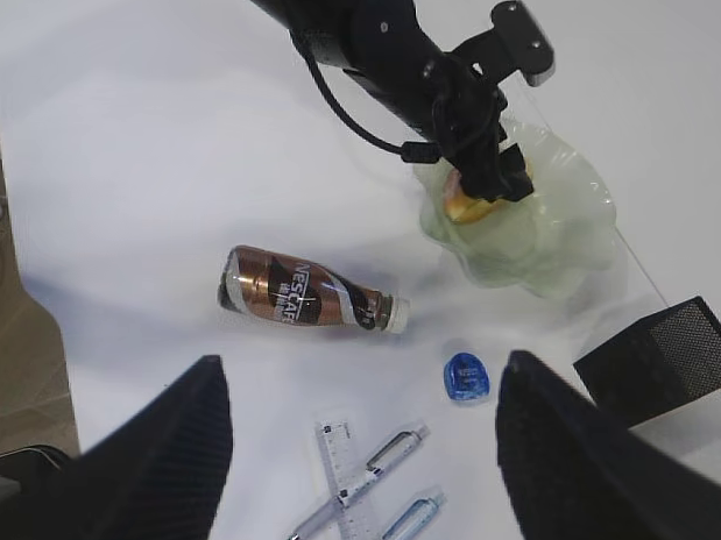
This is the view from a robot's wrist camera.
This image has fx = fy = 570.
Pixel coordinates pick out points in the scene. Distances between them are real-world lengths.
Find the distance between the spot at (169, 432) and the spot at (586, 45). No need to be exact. 0.88 m.
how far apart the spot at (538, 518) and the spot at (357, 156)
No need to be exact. 0.57 m.
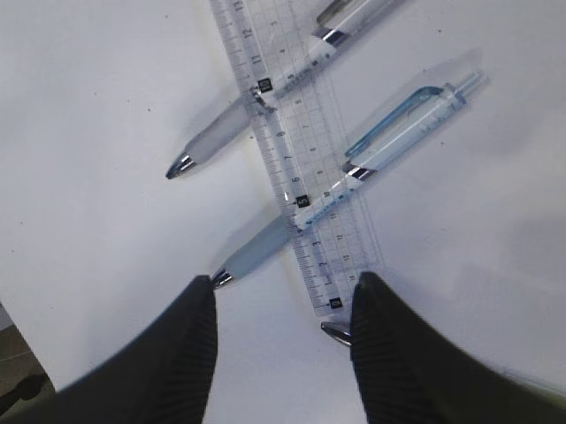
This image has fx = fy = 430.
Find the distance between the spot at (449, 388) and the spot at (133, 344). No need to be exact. 0.06 m.
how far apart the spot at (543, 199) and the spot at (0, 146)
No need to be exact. 0.24 m.
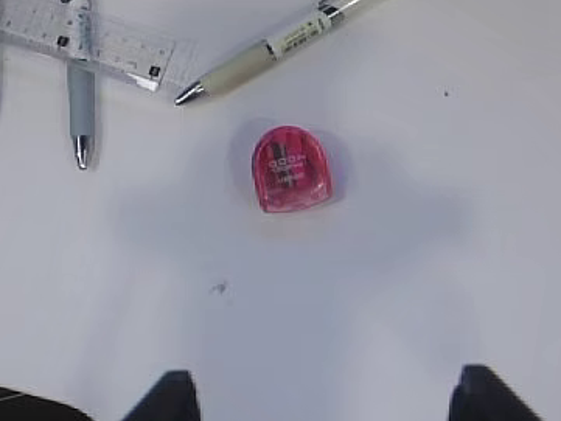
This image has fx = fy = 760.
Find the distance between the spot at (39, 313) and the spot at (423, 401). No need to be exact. 0.19 m.
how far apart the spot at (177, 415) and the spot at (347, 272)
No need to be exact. 0.28 m.
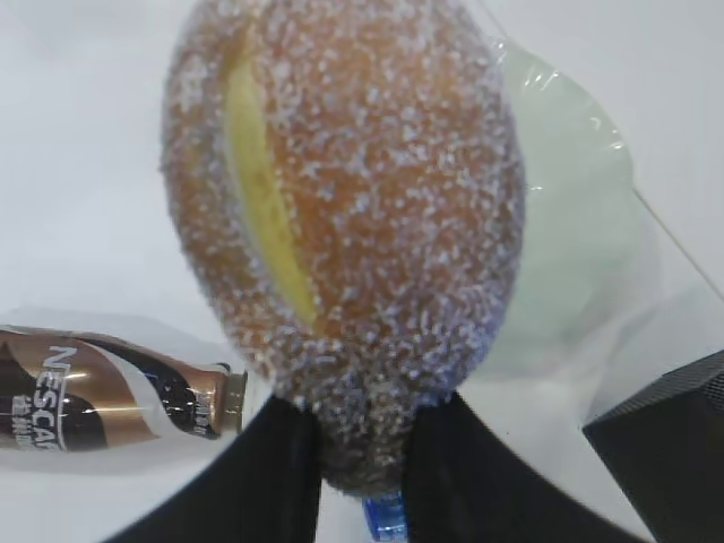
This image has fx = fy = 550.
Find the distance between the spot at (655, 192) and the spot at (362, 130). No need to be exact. 0.39 m.
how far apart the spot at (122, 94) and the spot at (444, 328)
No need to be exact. 0.39 m.
